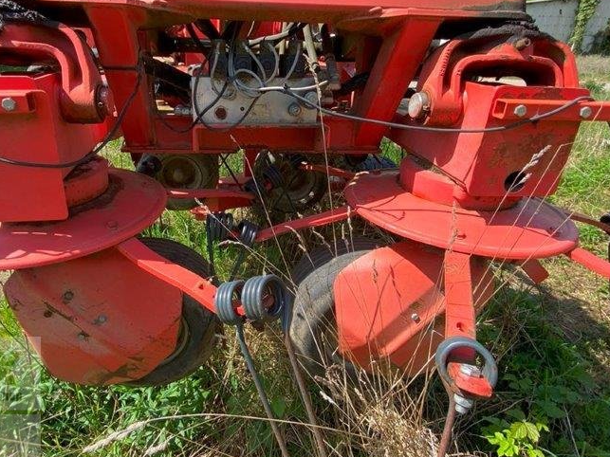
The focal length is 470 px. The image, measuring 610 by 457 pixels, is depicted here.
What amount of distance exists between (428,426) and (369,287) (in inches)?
34.7

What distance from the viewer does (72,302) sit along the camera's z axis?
1.64m

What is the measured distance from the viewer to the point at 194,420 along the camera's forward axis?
2.22m

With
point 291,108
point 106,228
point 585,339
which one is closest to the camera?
point 106,228

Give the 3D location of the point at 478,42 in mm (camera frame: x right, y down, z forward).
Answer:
(646, -705, 1825)

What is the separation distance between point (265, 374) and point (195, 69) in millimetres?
1552

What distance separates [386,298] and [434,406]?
3.00 feet

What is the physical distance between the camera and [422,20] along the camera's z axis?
1.74 metres

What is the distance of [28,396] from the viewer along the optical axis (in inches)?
83.5

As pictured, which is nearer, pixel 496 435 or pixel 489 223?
pixel 489 223

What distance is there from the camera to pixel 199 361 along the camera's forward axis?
6.77 ft

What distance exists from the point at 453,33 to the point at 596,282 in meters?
2.38

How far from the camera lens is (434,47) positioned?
2.00 meters

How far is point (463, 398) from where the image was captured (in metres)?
1.36

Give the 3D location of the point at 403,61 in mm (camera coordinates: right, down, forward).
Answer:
(384, -666, 1894)

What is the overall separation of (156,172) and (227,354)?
3.94ft

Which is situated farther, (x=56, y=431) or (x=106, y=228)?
(x=56, y=431)

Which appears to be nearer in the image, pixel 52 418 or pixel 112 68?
pixel 112 68

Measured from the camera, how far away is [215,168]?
2943 millimetres

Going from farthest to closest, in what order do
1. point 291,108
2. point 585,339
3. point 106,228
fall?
1. point 585,339
2. point 291,108
3. point 106,228

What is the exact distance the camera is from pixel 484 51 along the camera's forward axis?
180 cm

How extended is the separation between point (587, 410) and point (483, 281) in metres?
1.07

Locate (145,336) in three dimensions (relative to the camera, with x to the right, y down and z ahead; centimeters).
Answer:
(-59, 40, 173)
